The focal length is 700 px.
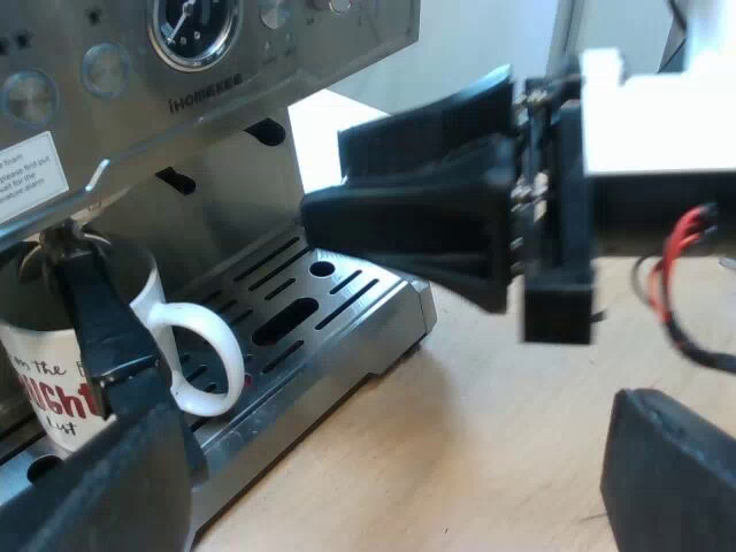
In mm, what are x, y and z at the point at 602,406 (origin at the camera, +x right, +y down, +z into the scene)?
(157, 79, 489)

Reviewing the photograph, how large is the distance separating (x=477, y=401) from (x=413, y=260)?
26.7 centimetres

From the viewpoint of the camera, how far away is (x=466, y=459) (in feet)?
1.488

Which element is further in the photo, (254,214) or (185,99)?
(254,214)

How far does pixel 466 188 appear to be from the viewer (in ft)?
0.715

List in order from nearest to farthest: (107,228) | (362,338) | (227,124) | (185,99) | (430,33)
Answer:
(185,99) < (227,124) < (107,228) < (362,338) < (430,33)

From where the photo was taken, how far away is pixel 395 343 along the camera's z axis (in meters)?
0.490

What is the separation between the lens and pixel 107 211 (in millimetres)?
403

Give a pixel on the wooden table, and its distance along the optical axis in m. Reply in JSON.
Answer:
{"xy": [461, 437], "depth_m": 0.466}

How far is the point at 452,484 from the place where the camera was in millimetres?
439

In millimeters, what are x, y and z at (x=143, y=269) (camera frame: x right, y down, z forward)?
(-120, -12, 360)

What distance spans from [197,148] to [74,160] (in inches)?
2.21

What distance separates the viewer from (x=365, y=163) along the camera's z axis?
0.900 feet

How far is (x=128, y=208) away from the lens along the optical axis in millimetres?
414

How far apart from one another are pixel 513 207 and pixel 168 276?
310 mm

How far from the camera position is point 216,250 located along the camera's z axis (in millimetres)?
492

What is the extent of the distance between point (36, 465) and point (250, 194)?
220 mm

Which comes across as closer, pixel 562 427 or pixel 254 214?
pixel 562 427

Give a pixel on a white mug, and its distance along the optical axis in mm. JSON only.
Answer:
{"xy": [58, 368], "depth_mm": 334}
